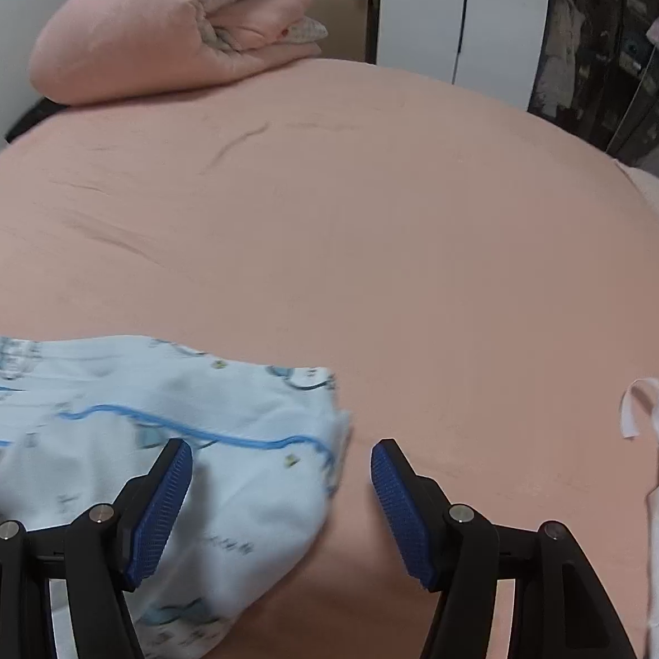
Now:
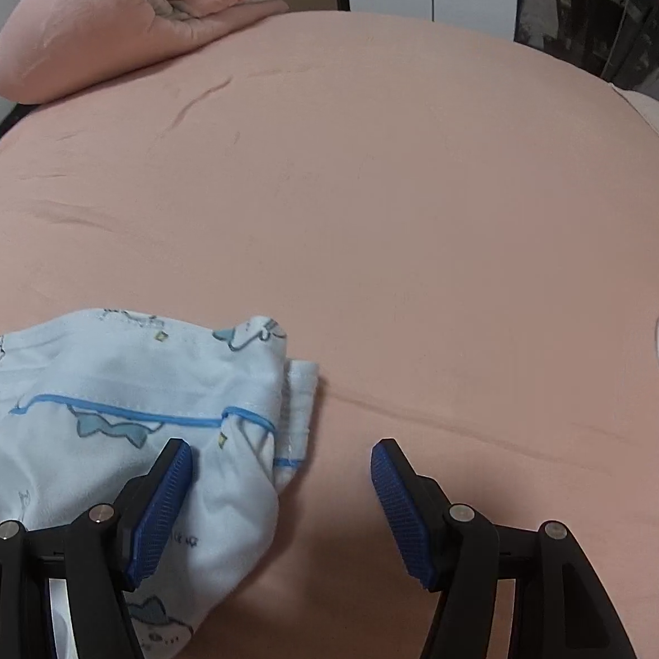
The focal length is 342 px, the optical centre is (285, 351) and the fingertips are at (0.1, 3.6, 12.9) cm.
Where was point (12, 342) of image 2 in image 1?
[48, 350]
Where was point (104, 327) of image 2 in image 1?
[158, 353]
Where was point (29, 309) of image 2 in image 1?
[68, 320]
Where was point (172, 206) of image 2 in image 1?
[216, 247]
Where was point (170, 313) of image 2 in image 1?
[212, 348]
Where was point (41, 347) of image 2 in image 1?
[83, 362]
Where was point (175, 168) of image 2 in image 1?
[218, 209]
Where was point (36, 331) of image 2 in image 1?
[76, 345]
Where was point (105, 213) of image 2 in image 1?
[147, 240]
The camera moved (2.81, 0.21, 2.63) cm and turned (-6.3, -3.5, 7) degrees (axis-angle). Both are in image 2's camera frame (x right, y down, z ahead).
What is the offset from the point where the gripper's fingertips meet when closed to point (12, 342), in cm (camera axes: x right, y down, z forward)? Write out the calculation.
Same point in image 1: (48, 350)
Lens distortion: too large to triangulate
Depth by eye ≈ 15.2 cm
Right of the camera ≈ -16.0 cm
Down from the camera ≈ -0.6 cm
From the fingertips = (right, down, depth) - fingertips = (-16.0, -0.6, 15.2) - (0.1, 3.6, 12.9) = (-16.1, -4.2, 2.3) cm
Between the fingers? no
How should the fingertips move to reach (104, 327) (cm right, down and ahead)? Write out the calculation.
Same point in image 1: (158, 353)
Lens distortion: too large to triangulate
Depth by eye ≈ 13.5 cm
Right of the camera ≈ -7.9 cm
Down from the camera ≈ -1.1 cm
From the fingertips = (right, down, depth) - fingertips = (-7.9, -1.1, 13.5) - (0.1, 3.6, 12.9) = (-8.0, -4.7, 0.6) cm
Between the fingers? no
